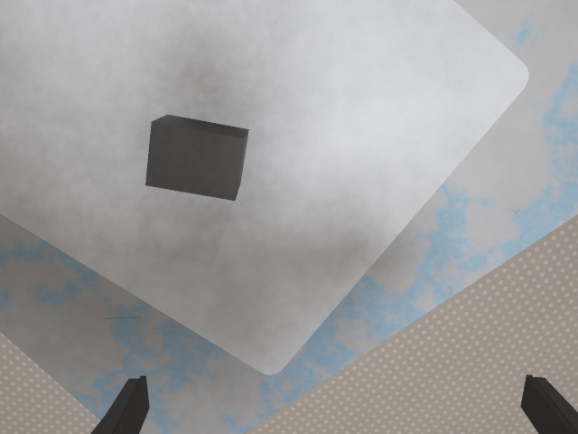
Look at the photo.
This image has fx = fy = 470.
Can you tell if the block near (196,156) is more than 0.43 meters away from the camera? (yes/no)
no
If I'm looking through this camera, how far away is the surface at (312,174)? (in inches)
The depth of the surface at (312,174) is 12.4 inches.
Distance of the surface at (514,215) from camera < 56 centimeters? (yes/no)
yes
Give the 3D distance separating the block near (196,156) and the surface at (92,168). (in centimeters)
The estimated distance from the surface at (92,168) to the block near (196,156) is 8.7 centimeters.
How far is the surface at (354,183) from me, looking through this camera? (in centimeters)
Looking through the camera, the surface at (354,183) is about 31.8 centimeters away.
